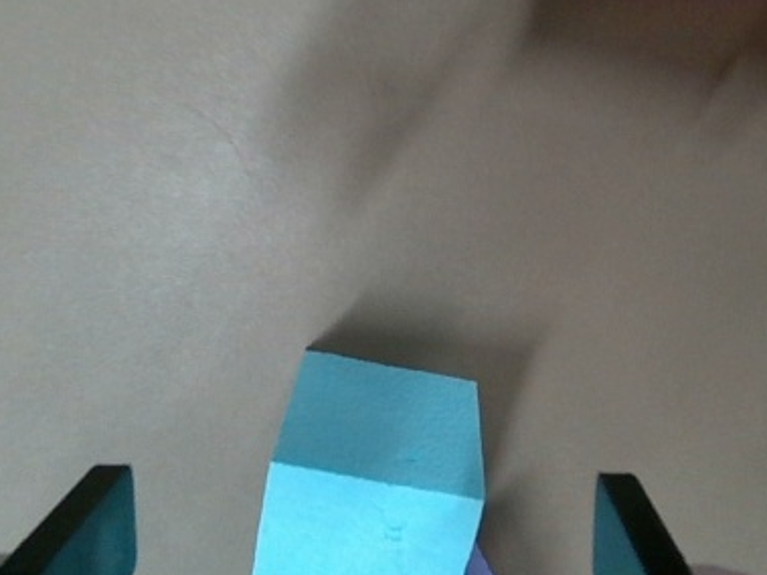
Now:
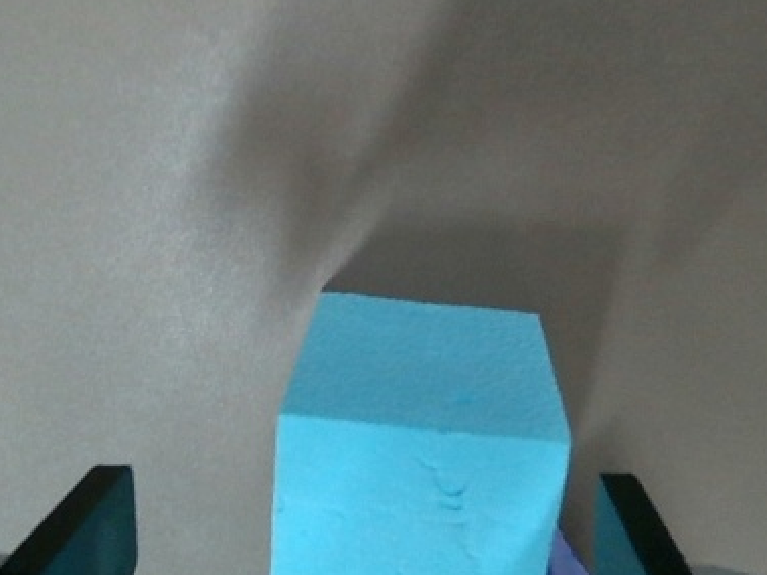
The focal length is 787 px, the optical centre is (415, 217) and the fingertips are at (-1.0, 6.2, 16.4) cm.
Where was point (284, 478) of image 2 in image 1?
[268, 508]
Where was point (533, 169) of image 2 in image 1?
[479, 273]
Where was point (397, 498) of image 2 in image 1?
[353, 528]
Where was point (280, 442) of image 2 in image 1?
[268, 480]
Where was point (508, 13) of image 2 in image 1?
[473, 154]
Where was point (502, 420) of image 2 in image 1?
[436, 476]
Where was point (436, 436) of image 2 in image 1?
[385, 486]
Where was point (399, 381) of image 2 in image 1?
[362, 438]
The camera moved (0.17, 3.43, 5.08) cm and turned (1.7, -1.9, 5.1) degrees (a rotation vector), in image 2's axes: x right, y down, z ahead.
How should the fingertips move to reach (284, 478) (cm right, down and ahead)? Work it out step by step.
Same point in image 1: (268, 508)
Lens distortion: small
Without the rotation = (268, 508) rotated by (-1.7, 1.9, -5.1) degrees = (321, 544)
Disparity in y = 544 - 478 = 66 px
Pixels from centre = 544 - 217 = 327 px
Depth = (focal length * move down - pixels from centre * move ahead) / disparity = (787 * 3.43 - 327 * 5.08) / 66 = (2699.41 - 1661.16) / 66 = 1038.25 / 66 = 15.7 cm
Right of the camera = (x - centre x) * depth / focal length = (284 - 415) * 15.7 / 787 = -2.6 cm
Down from the camera = (y - centre y) * depth / focal length = (478 - 217) * 15.7 / 787 = 5.2 cm
Offset = (right, down, depth) - fingertips = (-2.6, 5.2, 15.7) - (-1.0, 6.2, 16.4) = (-1.6, -1.0, -0.7) cm
Between the fingers? maybe
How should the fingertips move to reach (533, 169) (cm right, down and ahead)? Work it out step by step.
Same point in image 1: (479, 273)
Lens distortion: small
Without the rotation = (479, 273) rotated by (-1.7, 1.9, -5.1) degrees = (511, 290)
Disparity in y = 290 - 169 = 121 px
Pixels from centre = 290 - 217 = 73 px
Depth = (focal length * move down - pixels from centre * move ahead) / disparity = (787 * 3.43 - 73 * 5.08) / 121 = (2699.41 - 370.84) / 121 = 2328.57 / 121 = 19.2 cm
Right of the camera = (x - centre x) * depth / focal length = (533 - 415) * 19.2 / 787 = 2.9 cm
Down from the camera = (y - centre y) * depth / focal length = (169 - 217) * 19.2 / 787 = -1.2 cm
Offset = (right, down, depth) - fingertips = (2.9, -1.2, 19.2) - (-1.0, 6.2, 16.4) = (3.9, -7.4, 2.8) cm
Between the fingers? no
